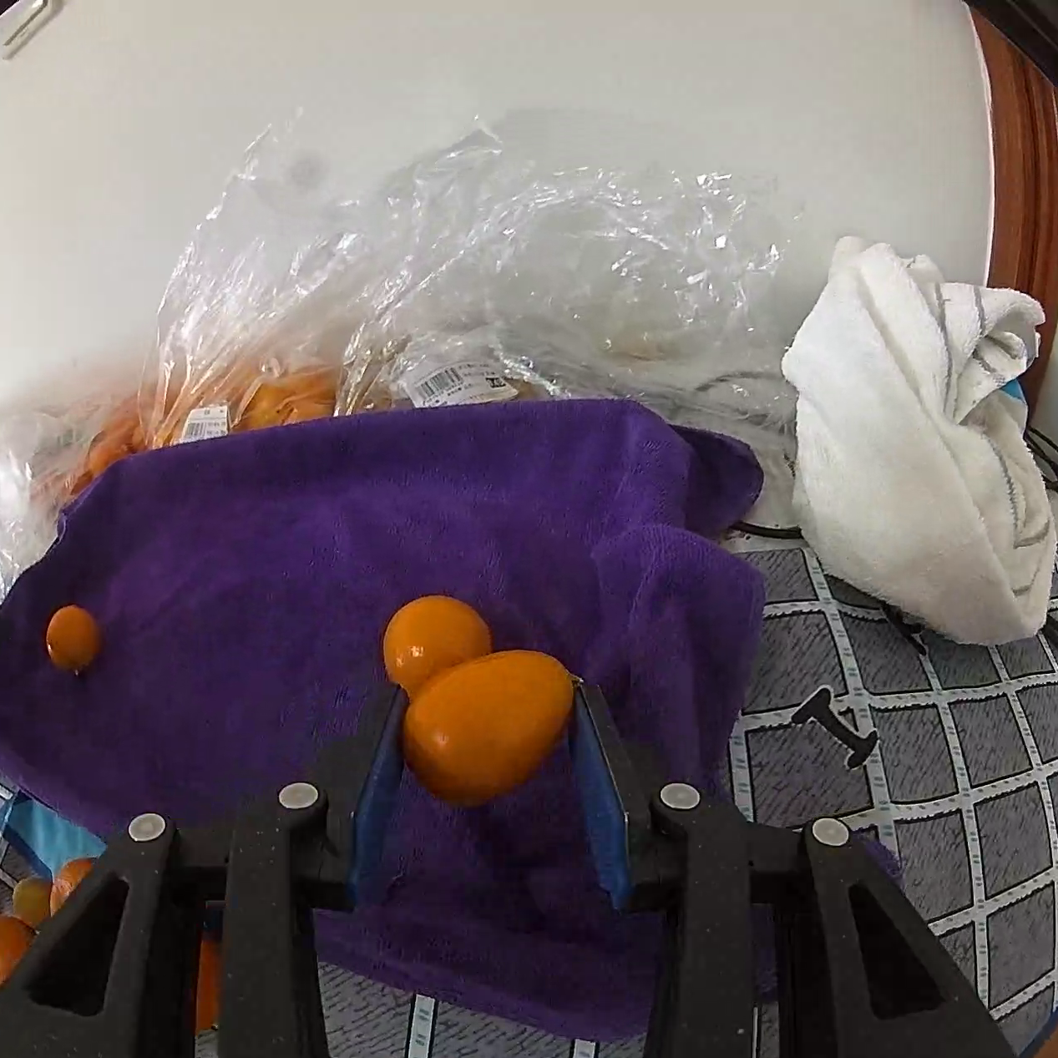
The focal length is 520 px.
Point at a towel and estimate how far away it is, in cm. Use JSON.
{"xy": [244, 570], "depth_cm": 22.2}
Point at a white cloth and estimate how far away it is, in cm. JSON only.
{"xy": [921, 499], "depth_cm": 12.1}
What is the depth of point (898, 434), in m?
0.130
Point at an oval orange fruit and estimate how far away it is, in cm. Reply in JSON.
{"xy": [489, 717], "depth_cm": 10.2}
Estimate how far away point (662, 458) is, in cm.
18.1
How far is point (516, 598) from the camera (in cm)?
18.1
